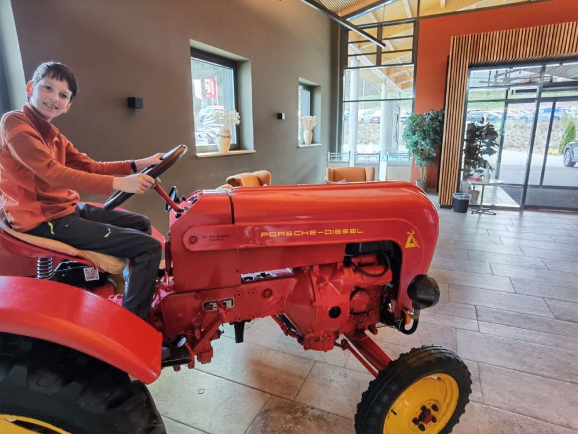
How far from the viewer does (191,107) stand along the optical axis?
3742 millimetres

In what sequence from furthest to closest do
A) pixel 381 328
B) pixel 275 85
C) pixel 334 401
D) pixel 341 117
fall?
pixel 341 117, pixel 275 85, pixel 381 328, pixel 334 401

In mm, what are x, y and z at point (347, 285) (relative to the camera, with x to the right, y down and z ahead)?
(247, 287, 1449)

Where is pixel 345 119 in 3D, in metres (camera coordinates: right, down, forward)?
(1.44, -2.49, 8.83)

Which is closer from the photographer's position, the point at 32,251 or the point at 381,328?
the point at 32,251

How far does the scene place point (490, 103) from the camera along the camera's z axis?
6.09 m

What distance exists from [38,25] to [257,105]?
10.5 feet

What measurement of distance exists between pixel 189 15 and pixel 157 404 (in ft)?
12.0

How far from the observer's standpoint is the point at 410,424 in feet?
4.58

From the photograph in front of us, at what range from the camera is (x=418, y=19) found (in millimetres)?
7569

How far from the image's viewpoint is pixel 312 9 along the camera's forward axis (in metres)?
7.05

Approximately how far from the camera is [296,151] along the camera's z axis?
6801mm

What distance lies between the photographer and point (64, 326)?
0.90 meters

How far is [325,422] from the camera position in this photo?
5.22ft

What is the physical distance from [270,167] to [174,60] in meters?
2.60

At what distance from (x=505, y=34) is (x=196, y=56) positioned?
4875 millimetres

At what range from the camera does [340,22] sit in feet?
18.7

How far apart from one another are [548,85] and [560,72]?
0.23 meters

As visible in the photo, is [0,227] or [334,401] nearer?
[0,227]

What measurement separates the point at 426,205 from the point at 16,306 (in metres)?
1.47

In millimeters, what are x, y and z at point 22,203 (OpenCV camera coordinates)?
(-1028, -53, 1288)

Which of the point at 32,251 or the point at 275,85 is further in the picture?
the point at 275,85

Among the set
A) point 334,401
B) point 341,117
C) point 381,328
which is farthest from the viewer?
point 341,117
